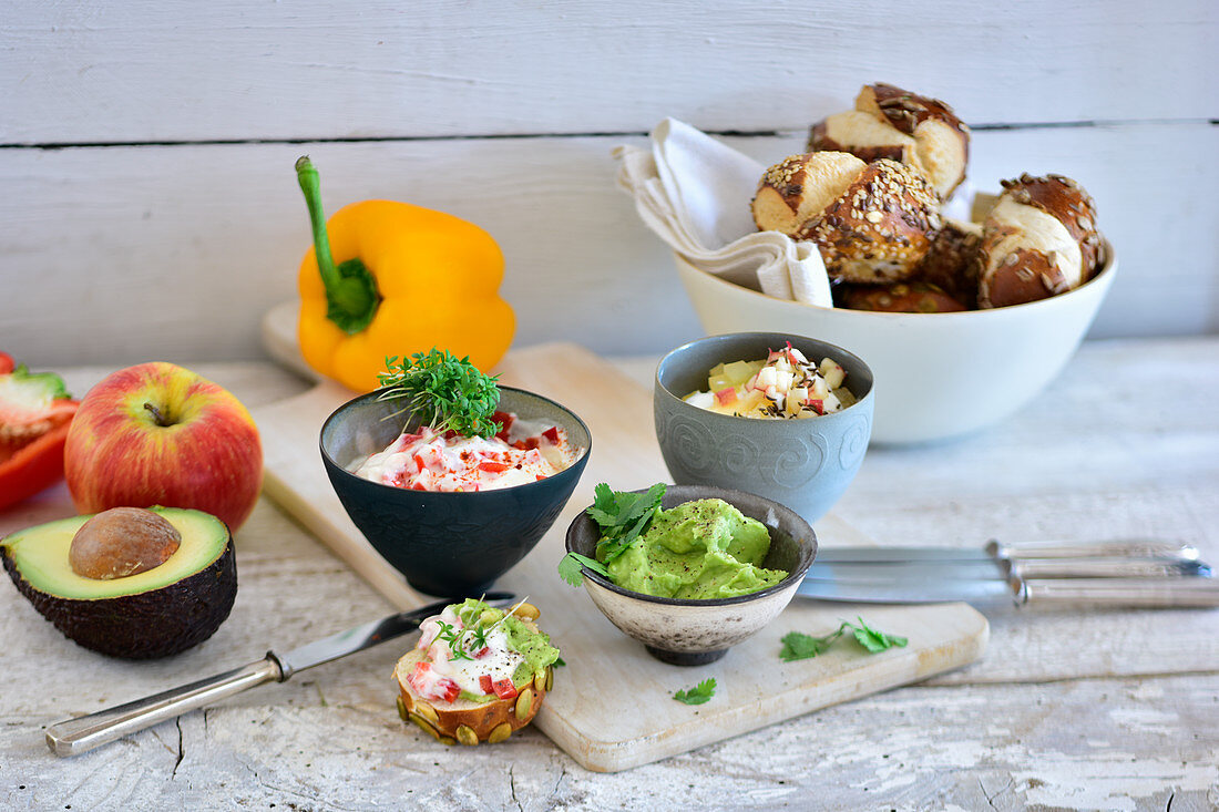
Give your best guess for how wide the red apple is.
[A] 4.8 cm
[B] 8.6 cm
B
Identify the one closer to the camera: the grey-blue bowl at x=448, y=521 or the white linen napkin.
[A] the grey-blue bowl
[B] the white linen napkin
A
